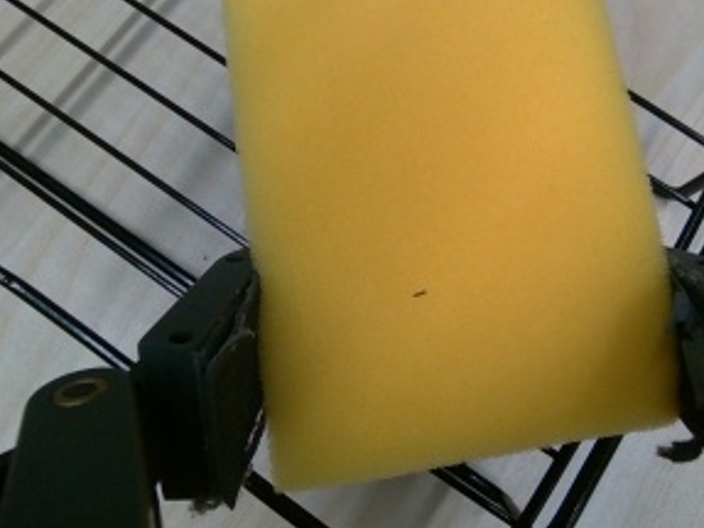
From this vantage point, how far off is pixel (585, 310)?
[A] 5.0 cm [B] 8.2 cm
B
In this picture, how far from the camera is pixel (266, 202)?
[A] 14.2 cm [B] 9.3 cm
B
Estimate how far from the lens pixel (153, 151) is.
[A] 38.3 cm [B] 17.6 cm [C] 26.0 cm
B
